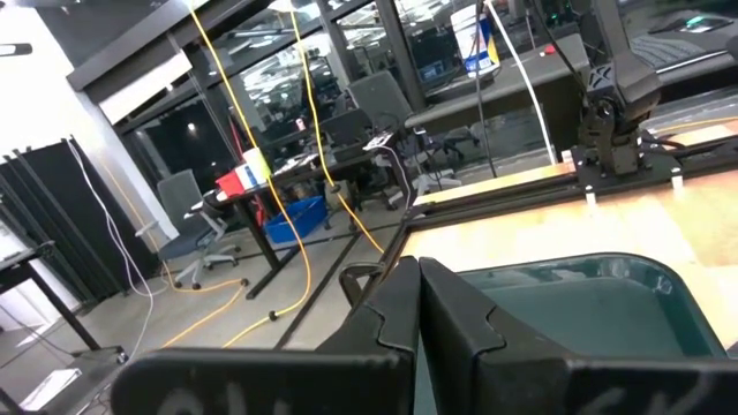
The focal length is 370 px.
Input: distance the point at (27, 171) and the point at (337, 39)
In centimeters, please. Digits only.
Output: 325.8
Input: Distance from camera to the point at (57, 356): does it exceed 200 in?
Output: no
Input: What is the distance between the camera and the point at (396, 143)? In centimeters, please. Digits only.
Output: 213.2
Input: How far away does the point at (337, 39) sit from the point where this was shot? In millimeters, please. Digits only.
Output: 3390
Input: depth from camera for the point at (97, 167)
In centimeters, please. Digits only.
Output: 410.8
